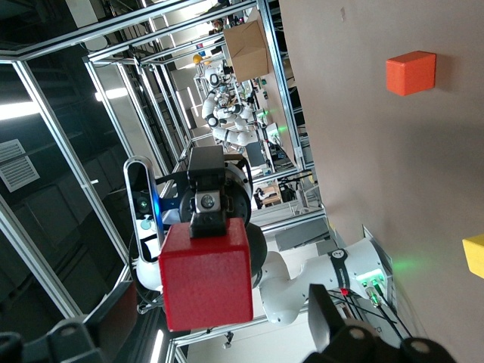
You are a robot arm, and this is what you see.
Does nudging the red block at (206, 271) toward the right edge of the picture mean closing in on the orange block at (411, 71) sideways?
yes
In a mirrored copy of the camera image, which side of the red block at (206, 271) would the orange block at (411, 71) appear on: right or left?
left
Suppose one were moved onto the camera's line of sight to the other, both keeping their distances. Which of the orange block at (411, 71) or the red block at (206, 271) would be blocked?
the orange block
